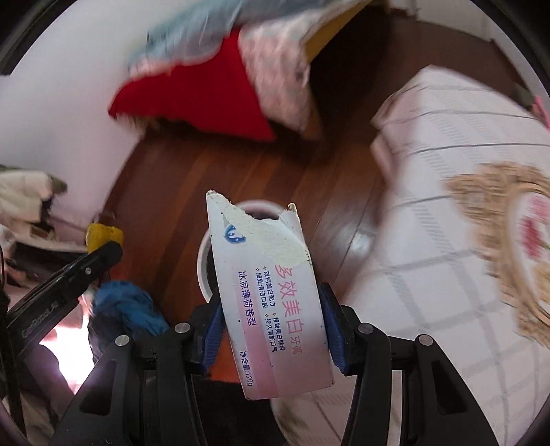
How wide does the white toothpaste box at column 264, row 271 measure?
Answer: The white toothpaste box at column 264, row 271: about 47mm.
